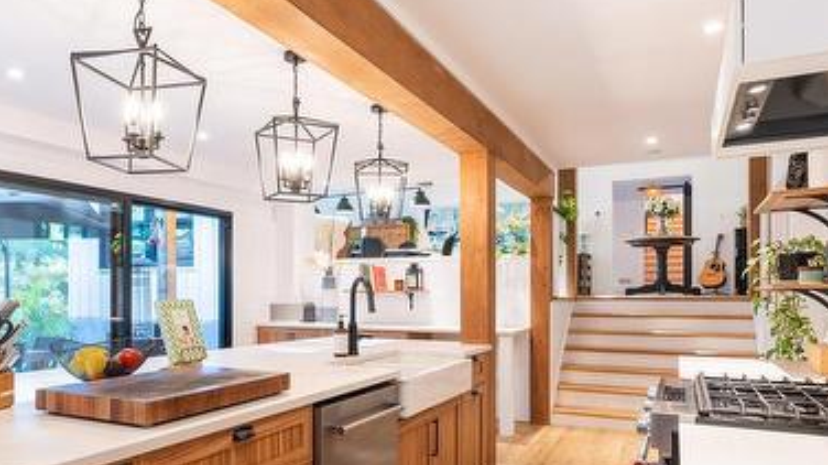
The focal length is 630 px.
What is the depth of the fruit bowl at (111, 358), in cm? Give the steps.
Edges: (49, 348), (158, 349)
Real size ≈ 35.0 cm
Size in the image = √((158 − 49)² + (349 − 348)²) = 109 px
Depth = focal length × real size / size in the image = 630 × 35.0 / 109 = 202.3 cm
